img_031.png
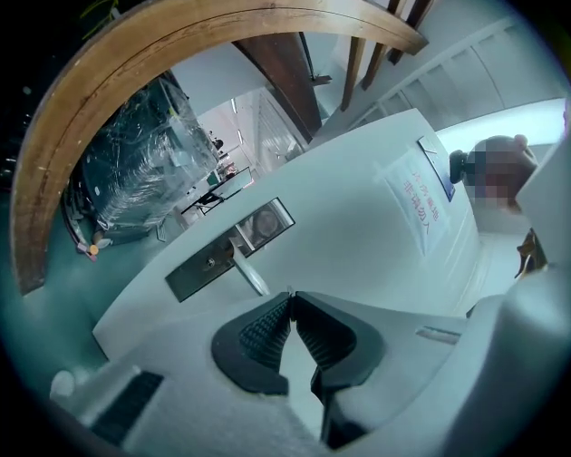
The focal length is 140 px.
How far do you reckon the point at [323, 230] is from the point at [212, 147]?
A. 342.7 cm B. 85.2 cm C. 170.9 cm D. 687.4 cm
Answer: B. 85.2 cm
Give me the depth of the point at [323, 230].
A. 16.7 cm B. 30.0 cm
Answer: B. 30.0 cm
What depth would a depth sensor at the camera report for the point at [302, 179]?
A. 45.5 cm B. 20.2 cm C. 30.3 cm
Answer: C. 30.3 cm
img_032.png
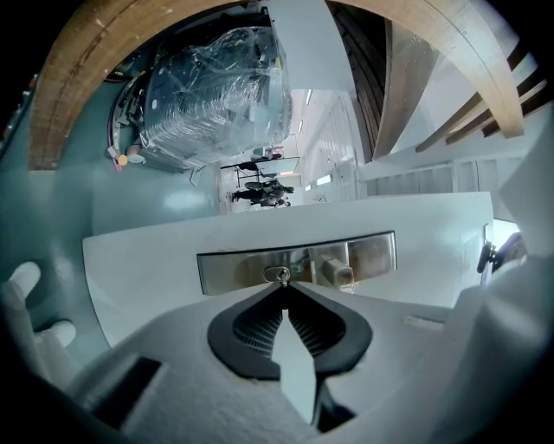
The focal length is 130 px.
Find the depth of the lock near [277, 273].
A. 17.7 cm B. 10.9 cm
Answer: A. 17.7 cm
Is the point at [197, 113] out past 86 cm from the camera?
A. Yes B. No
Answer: B. No
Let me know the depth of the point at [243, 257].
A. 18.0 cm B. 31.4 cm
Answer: A. 18.0 cm
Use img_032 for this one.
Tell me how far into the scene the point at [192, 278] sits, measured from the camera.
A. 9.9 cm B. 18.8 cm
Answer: B. 18.8 cm
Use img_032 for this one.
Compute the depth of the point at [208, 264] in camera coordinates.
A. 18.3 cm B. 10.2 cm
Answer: A. 18.3 cm
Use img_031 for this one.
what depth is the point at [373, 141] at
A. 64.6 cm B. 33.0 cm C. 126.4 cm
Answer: B. 33.0 cm
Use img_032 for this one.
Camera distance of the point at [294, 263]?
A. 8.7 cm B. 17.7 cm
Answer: B. 17.7 cm
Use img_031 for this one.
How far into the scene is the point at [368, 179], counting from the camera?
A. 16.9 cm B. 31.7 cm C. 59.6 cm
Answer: B. 31.7 cm
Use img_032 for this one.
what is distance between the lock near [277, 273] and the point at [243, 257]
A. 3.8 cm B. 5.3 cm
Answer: B. 5.3 cm
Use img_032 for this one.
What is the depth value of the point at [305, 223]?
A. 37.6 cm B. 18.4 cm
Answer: B. 18.4 cm
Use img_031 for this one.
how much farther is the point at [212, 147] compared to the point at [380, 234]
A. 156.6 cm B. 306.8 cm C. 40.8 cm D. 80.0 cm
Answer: C. 40.8 cm
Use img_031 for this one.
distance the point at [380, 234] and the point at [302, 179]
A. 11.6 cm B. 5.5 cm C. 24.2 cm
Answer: C. 24.2 cm
